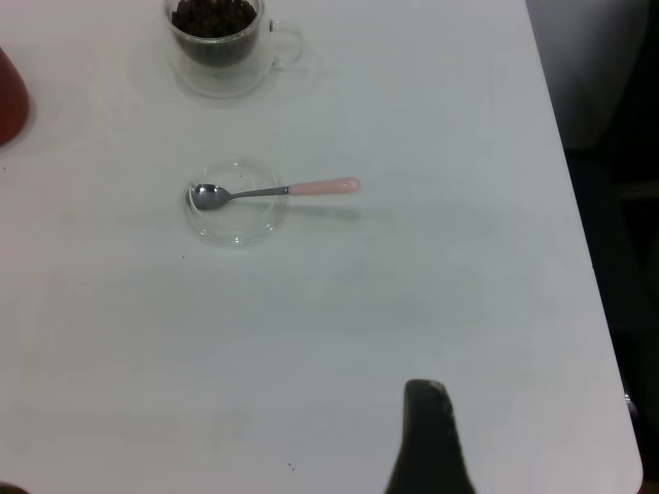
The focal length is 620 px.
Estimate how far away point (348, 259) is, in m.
0.511
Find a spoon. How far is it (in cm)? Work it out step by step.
Position in the image: (207, 196)
Edge pixels: (186, 198), (358, 190)
Size in the image = sqrt((358 - 186)^2 + (198 - 190)^2) = 172 px
True size: about 14.4 cm
Depth = focal length * true size / size in the image = 620 * 14.4 / 172 = 51.9 cm
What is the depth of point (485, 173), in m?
0.557
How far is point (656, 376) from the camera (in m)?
0.680
